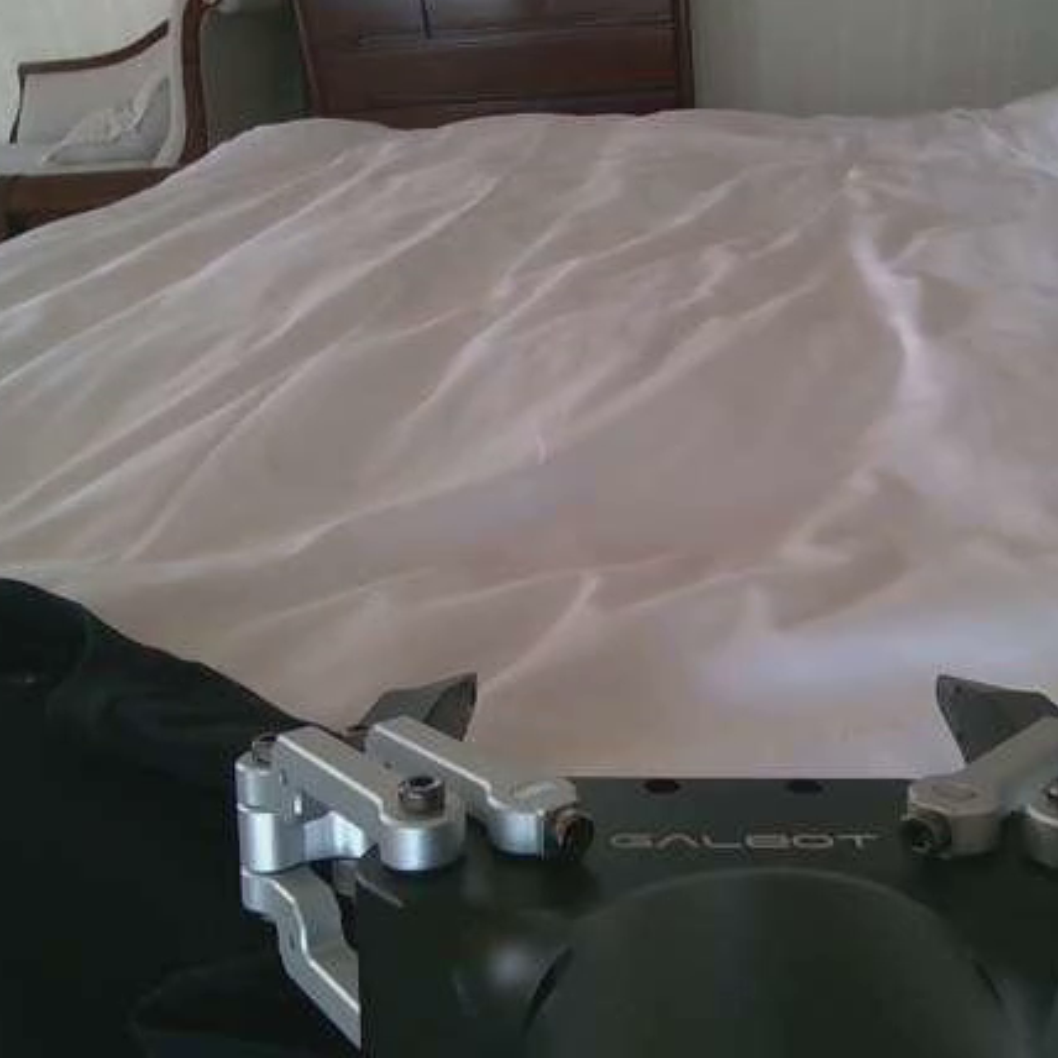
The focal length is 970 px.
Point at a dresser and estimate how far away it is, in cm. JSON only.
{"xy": [418, 38], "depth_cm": 277.4}
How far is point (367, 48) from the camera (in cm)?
279.2
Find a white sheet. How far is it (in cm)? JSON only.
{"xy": [705, 428], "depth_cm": 49.7}
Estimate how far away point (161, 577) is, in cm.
39.3
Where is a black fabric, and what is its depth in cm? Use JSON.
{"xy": [67, 920], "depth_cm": 23.5}
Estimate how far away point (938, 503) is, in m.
0.44
